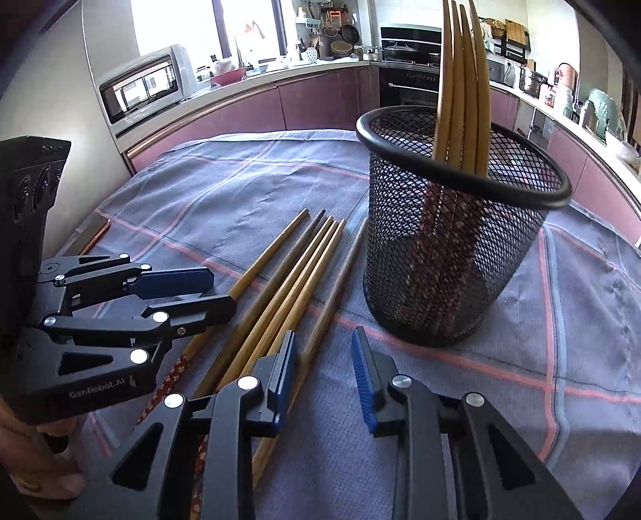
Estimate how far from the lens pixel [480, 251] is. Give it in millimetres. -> Looks like 69 millimetres.
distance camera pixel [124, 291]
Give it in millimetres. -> It's roughly 119 millimetres from the lens.
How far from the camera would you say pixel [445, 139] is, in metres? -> I'd say 0.091 metres.
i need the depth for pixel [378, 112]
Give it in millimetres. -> I'd say 90 millimetres.
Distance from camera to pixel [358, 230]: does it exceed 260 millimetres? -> No.
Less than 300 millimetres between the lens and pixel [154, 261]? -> Yes.
